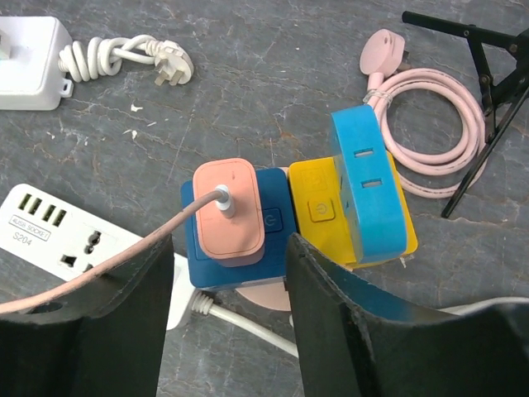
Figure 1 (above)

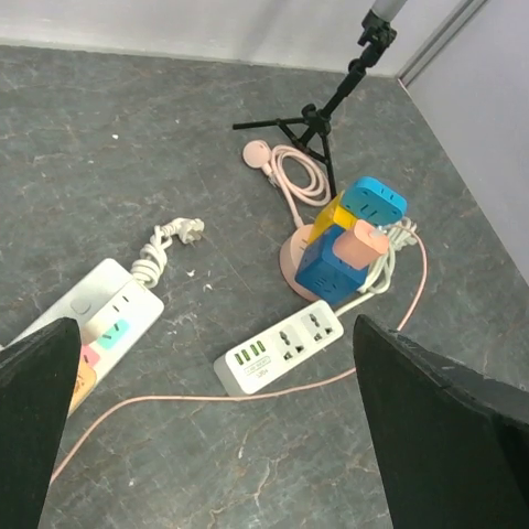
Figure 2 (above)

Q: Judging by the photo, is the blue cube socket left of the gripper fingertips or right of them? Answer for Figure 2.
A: Right
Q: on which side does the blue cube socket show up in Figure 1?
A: Right
